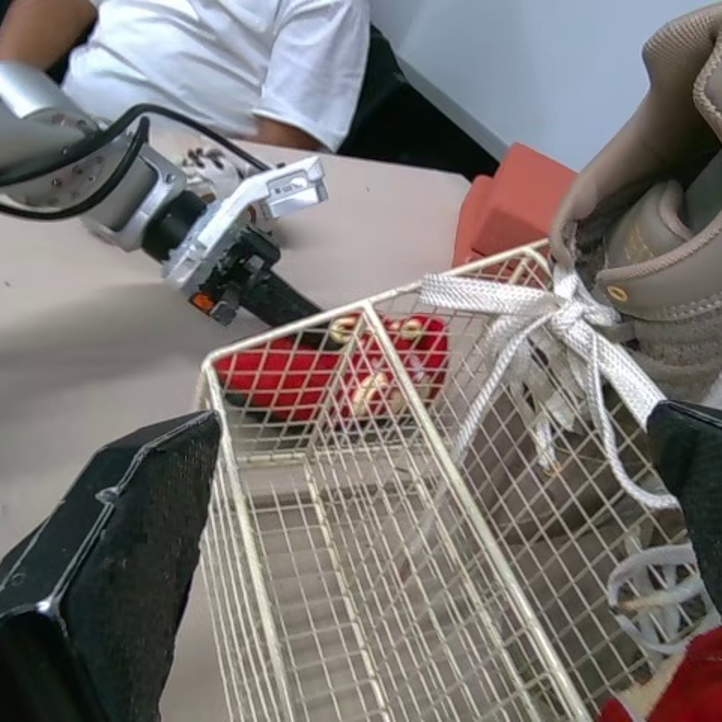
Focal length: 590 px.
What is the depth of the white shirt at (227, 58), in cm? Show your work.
Physical size ≈ 38.8 cm
Edge pixels: (87, 41), (361, 76)
Apparent size = √((361 − 87)² + (76 − 41)²) = 276 px
Depth = focal length × physical size ÷ apparent size = 590 × 38.8 ÷ 276 = 82.9 cm
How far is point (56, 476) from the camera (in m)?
0.291
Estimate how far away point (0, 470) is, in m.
0.283
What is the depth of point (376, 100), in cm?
85.5
